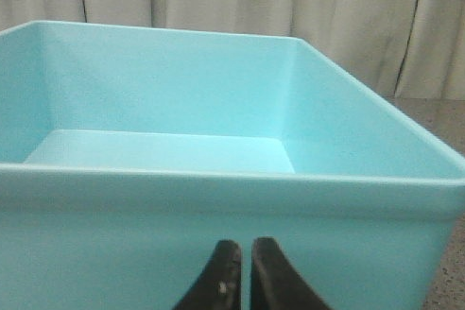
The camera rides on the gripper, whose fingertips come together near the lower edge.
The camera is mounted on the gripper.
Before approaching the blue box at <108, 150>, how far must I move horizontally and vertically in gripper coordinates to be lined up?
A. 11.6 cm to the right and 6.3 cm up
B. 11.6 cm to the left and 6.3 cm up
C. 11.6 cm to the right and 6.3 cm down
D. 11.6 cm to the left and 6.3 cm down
D

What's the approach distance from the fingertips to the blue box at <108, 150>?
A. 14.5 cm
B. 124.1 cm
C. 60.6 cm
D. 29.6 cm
D

